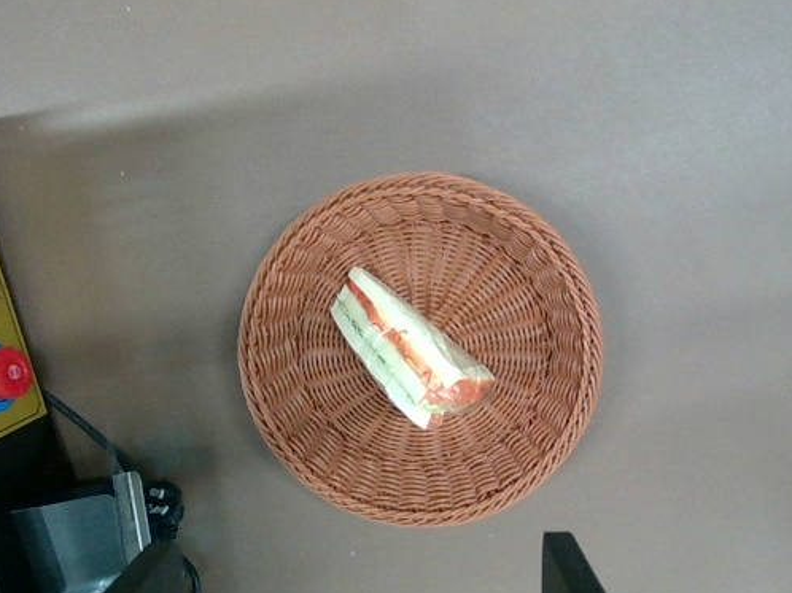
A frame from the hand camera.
> What 3D move in camera directions (left/right, up/down, forward/back) takes the round wicker basket located at x=301, y=418 to the position of the sandwich located at x=409, y=352? [cm]
right 10.1 cm; up 6.2 cm; back 9.3 cm
> With fingers that open to 10 cm, is the round wicker basket located at x=301, y=418 narrow enough for the gripper to close around it? Write 1 for yes and 0 for no.
0
